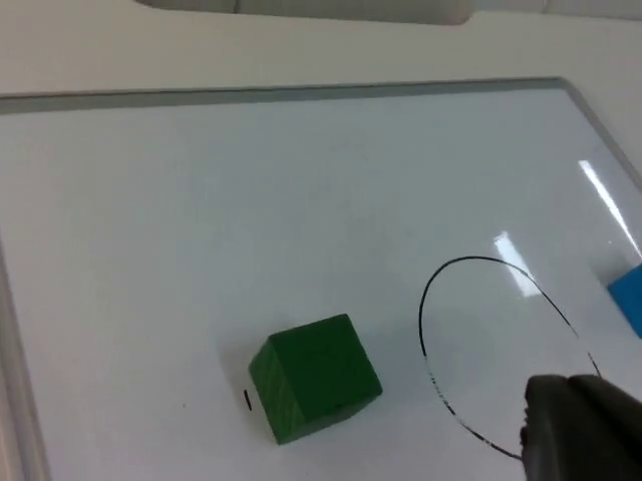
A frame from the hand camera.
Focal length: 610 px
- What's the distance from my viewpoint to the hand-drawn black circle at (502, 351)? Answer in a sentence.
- The camera is separated from the hand-drawn black circle at (502, 351) by 0.437 m.
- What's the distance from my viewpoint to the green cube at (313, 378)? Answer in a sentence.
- The camera is separated from the green cube at (313, 378) by 0.317 m.
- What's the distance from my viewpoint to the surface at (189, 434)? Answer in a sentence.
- The camera is separated from the surface at (189, 434) by 0.332 m.
